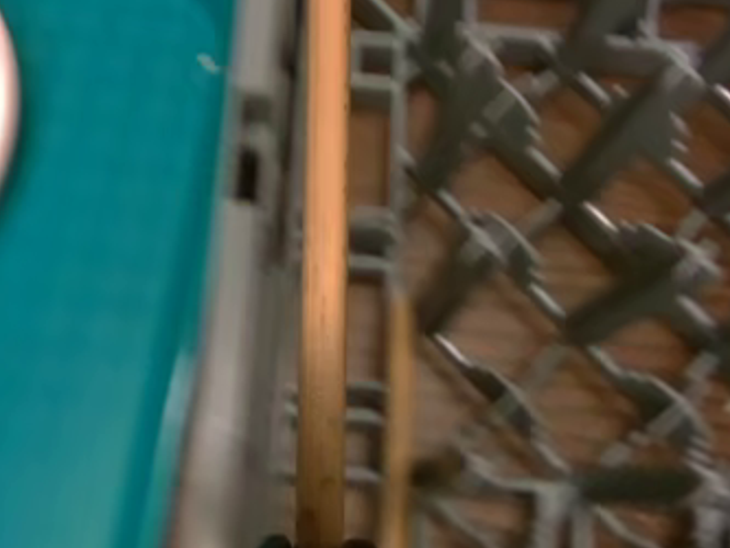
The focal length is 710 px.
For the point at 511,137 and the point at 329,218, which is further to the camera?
the point at 511,137

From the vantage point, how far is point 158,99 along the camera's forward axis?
0.914 feet

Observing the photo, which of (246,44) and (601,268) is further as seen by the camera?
(601,268)

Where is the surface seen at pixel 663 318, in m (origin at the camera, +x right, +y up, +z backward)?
(0.105, -0.016, -0.259)

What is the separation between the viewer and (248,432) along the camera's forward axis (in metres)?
0.14

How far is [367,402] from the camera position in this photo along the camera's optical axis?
24.0cm

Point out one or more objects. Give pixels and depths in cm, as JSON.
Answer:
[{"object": "wooden chopstick", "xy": [321, 233], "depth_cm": 10.6}]

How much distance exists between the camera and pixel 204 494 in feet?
0.45

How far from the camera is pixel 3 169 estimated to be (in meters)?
0.25

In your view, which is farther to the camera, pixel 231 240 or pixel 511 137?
pixel 511 137

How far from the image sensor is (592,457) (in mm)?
241

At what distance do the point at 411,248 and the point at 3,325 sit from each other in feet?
0.49

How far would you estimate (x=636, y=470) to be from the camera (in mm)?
233

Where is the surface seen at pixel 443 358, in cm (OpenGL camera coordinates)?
(2.7, -3.0, -25.1)

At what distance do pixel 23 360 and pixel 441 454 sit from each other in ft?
0.49

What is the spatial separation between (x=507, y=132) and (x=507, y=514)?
0.446ft

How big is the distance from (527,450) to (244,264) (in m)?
0.13

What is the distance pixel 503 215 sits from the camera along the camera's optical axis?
0.27 m
